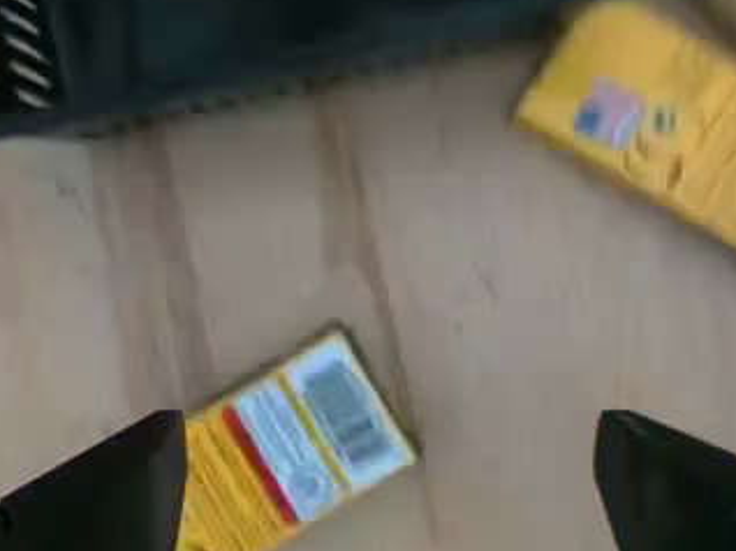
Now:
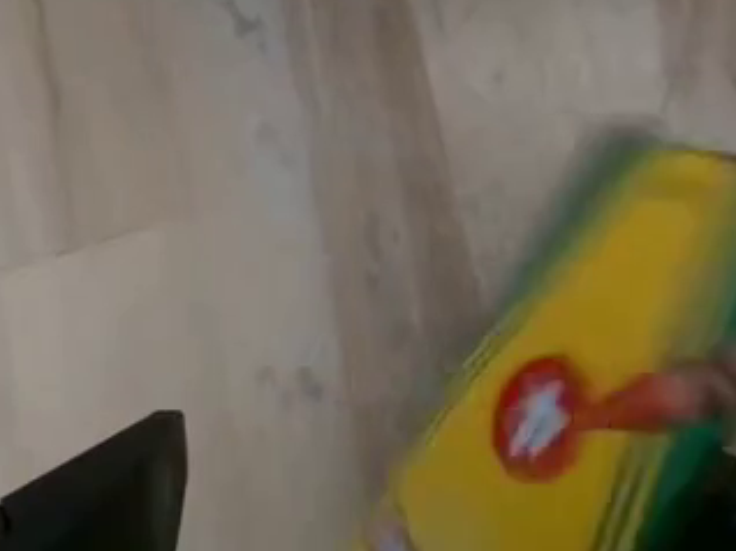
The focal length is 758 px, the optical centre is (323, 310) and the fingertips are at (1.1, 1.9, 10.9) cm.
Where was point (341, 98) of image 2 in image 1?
[132, 247]
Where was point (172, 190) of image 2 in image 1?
[12, 299]
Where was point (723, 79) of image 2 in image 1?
[353, 265]
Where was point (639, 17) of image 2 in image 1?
[311, 217]
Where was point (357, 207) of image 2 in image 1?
[141, 319]
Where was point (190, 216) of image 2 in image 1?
[25, 317]
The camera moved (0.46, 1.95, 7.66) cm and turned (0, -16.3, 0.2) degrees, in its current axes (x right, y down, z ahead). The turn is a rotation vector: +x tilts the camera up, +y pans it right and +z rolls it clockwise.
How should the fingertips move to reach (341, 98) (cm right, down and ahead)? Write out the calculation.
In image 1: (132, 247)
Lens distortion: small
Corrected for the turn = (132, 247) rotated by (0, 16.3, -0.2) degrees = (351, 249)
Disparity in y = 249 - 98 = 151 px
Pixels from centre = 249 - 310 = -61 px
Depth = (focal length × move down - pixels from centre × move ahead) / disparity = (758 × 1.95 - (-61) × 7.66) / 151 = (1478.1 - (-467.26)) / 151 = 1945.36 / 151 = 12.9 cm
Right of the camera = (x - centre x) × depth / focal length = (341 - 323) × 12.9 / 758 = 0.3 cm
Down from the camera = (y - centre y) × depth / focal length = (98 - 310) × 12.9 / 758 = -3.6 cm
From the fingertips = (right, down, depth) - fingertips = (0.3, -3.6, 12.9) - (1.1, 1.9, 10.9) = (-0.8, -5.5, 2.0) cm
Would closing now pinch that exact spot? no
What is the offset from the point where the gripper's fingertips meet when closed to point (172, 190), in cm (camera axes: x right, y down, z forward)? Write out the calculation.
In image 1: (12, 299)
Lens distortion: small
Corrected for the turn = (12, 299) rotated by (0, 16.3, -0.2) degrees = (243, 300)
Disparity in y = 300 - 190 = 110 px
Pixels from centre = 300 - 310 = -10 px
Depth = (focal length × move down - pixels from centre × move ahead) / disparity = (758 × 1.95 - (-10) × 7.66) / 110 = (1478.1 - (-76.6)) / 110 = 1554.7 / 110 = 14.1 cm
Right of the camera = (x - centre x) × depth / focal length = (172 - 323) × 14.1 / 758 = -2.8 cm
Down from the camera = (y - centre y) × depth / focal length = (190 - 310) × 14.1 / 758 = -2.2 cm
From the fingertips = (right, down, depth) - fingertips = (-2.8, -2.2, 14.1) - (1.1, 1.9, 10.9) = (-3.9, -4.1, 3.2) cm
Would closing now pinch that exact spot? no
